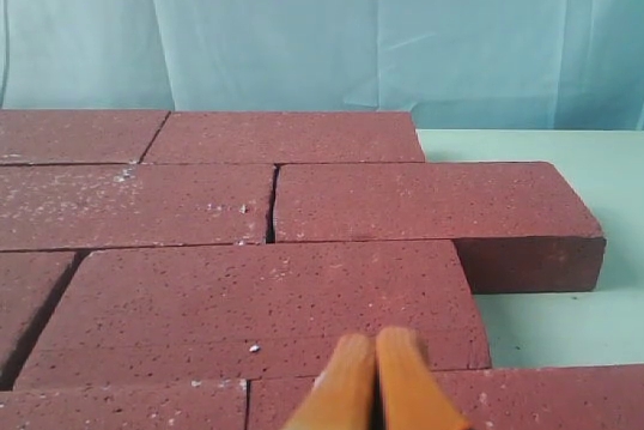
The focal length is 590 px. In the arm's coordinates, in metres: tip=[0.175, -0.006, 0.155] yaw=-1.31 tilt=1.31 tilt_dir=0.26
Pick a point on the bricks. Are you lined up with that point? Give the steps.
Bricks: at (265, 300)
Spot straight below the gripper: below the picture
Error right in the picture ≈ -0.065 m
Error up in the picture ≈ 0.174 m
Picture right, in the arm's axes = (cos(yaw), sin(yaw)) = (cos(-1.31), sin(-1.31)) = (0.258, -0.966)
Picture up, in the arm's axes = (-sin(yaw), cos(yaw)) = (0.966, 0.258)
Move = error right * picture right + error up * picture up = -0.065 * (0.258, -0.966) + 0.174 * (0.966, 0.258) = (0.151, 0.108) m
Target = tip + move = (0.175, -0.006) + (0.151, 0.108) = (0.326, 0.102) m
Length of the move = sqrt(0.151^2 + 0.108^2) = 0.186 m
Lined up (within 0.02 m)? 0.186 >= 0.02, so no
